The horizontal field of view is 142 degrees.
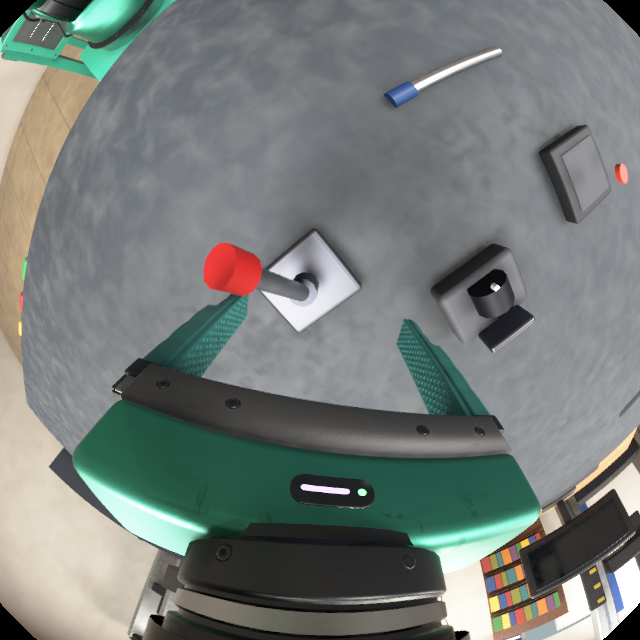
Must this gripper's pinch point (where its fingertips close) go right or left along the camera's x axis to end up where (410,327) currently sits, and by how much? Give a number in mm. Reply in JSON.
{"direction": "right", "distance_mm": 65}

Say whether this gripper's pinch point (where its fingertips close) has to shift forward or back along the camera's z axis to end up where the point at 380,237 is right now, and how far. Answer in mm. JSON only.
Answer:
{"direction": "forward", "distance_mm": 40}

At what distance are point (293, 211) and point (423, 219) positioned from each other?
133 millimetres

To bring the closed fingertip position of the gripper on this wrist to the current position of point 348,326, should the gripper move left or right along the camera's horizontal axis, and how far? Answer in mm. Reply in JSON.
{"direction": "right", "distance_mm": 28}

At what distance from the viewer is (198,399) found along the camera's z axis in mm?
67

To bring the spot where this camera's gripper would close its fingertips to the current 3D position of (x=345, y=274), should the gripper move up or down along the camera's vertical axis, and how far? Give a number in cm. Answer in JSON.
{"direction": "up", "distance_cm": 4.3}

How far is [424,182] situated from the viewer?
22.0 centimetres

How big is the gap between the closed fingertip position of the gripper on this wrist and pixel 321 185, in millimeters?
133

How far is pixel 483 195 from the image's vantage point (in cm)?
21.6

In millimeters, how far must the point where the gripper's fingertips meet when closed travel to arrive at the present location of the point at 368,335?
104

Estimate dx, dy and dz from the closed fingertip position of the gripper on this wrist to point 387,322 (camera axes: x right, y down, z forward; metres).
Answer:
(0.073, 0.005, 0.079)

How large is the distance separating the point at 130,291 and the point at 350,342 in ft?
1.025

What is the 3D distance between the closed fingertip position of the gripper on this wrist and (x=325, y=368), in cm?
12.8

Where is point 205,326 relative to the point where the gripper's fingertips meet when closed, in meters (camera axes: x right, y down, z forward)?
(-0.067, 0.005, -0.077)

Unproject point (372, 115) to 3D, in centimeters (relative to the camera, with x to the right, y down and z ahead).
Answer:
(5.2, -20.2, 19.5)

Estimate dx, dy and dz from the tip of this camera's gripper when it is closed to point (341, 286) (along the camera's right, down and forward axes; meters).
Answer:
(0.018, -0.032, 0.050)

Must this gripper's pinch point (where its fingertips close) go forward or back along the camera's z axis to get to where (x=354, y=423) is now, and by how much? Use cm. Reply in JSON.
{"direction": "back", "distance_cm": 13.7}

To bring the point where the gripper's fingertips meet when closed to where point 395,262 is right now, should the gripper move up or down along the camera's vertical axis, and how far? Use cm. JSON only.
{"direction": "up", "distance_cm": 5.8}

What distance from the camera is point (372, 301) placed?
27.8 cm

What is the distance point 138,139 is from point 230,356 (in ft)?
1.035
